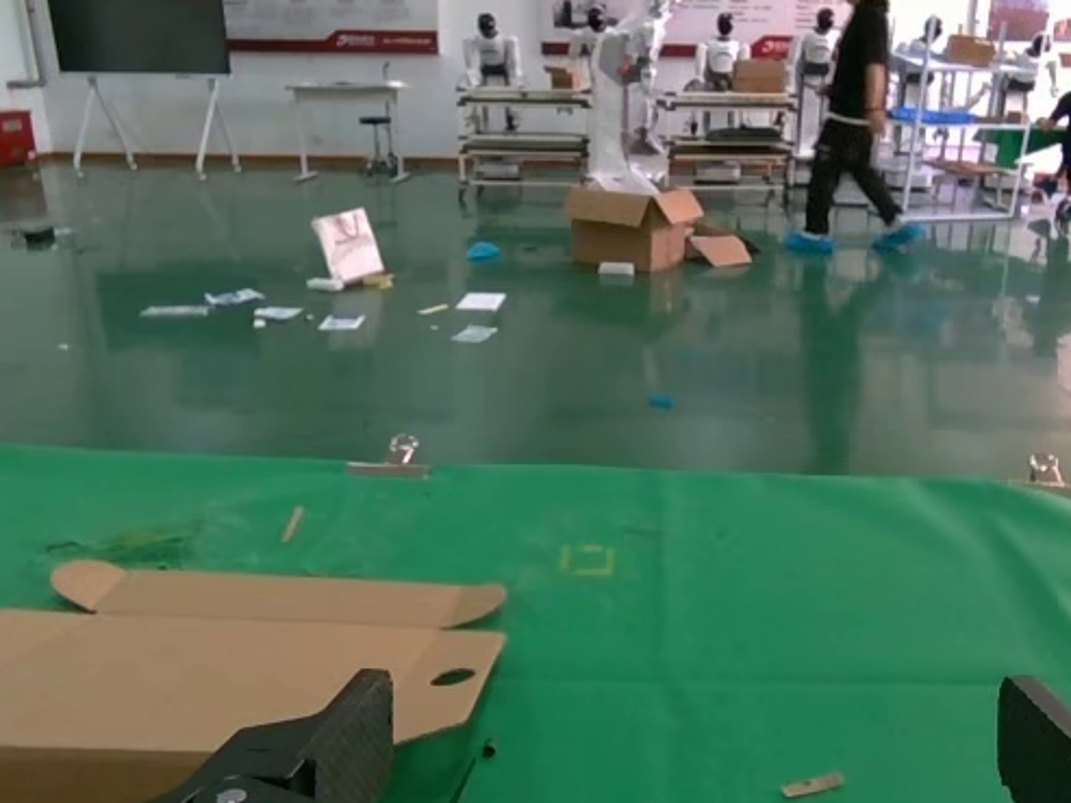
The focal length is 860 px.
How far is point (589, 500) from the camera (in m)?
0.731
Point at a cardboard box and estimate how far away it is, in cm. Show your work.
Location: (620, 226)
Opposite edges: (571, 227), (686, 230)
Size in pixels = √((686 − 571)² + (230 − 227)²) = 115 px
True size ≈ 64.4 cm
Depth = focal length × true size / size in pixels = 860 × 64.4 / 115 = 481.6 cm
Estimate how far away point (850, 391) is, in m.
3.431
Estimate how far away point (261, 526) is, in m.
0.676
